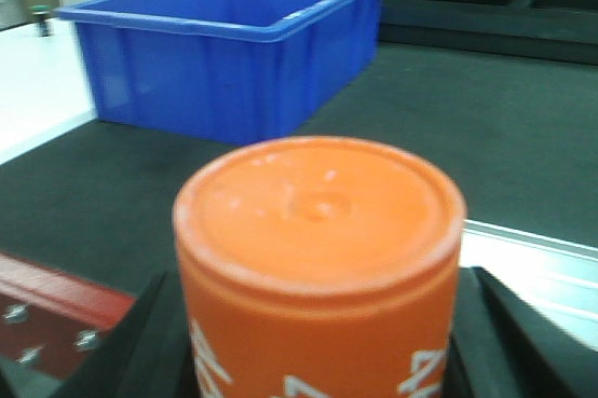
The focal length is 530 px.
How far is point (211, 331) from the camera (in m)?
0.076
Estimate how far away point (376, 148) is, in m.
0.099
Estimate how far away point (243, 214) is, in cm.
8.3
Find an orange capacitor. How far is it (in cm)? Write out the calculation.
Position in the image: (317, 243)
Endpoints: (184, 285), (456, 285)
Span in the image = 456 − 184 = 272 px
True span ≈ 4.0 cm
Depth = focal length × true span / span in the image = 530 × 4.0 / 272 = 7.8 cm
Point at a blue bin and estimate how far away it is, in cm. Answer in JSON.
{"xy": [227, 54], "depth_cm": 65.6}
